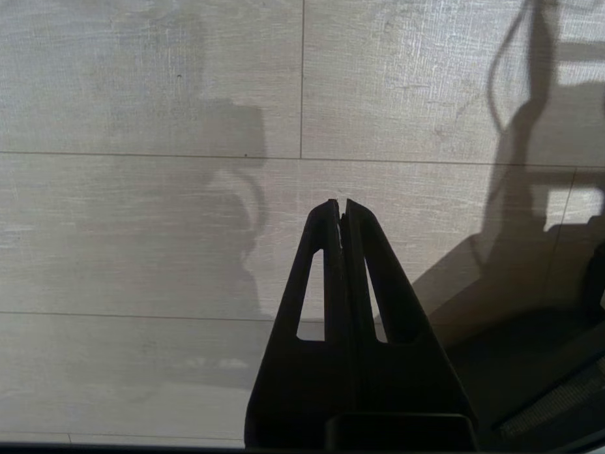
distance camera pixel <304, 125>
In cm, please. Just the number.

42.0

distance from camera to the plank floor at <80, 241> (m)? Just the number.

0.472

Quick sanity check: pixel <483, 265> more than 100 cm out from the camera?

No

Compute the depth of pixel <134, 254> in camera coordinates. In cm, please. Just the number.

47.5

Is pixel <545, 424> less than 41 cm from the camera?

Yes

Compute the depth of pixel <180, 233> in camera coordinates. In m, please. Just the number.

0.464

